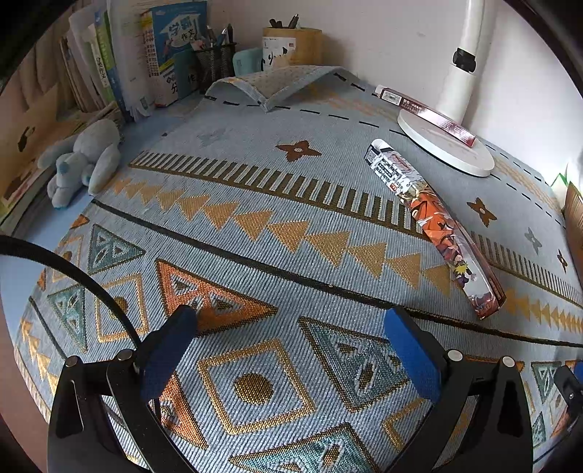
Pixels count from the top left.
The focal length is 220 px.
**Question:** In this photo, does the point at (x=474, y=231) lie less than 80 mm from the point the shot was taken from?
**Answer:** No.

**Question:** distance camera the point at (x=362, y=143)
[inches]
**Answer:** 8.4 in.

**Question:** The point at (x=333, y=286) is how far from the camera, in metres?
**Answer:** 0.123 m.

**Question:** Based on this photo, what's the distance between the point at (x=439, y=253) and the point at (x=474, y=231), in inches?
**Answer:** 2.3 in.

